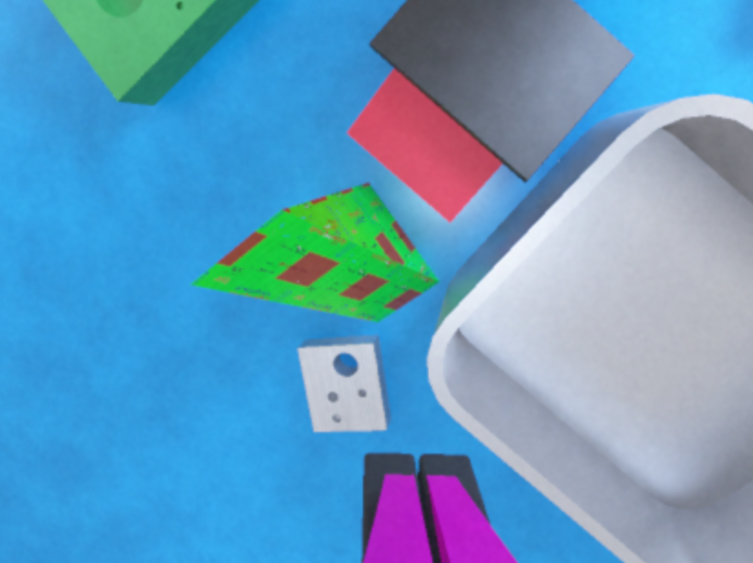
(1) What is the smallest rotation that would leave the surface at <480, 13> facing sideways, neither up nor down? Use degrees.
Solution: 68
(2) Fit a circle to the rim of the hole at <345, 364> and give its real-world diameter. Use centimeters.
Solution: 2
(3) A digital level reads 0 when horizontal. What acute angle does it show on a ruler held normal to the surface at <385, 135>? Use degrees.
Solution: 90
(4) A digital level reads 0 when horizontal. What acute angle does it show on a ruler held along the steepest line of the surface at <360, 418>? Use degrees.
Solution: 0
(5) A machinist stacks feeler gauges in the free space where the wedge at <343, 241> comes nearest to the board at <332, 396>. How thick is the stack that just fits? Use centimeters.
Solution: 1
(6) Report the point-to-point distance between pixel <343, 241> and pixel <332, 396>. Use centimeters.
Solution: 19
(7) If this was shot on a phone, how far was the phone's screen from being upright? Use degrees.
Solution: 72
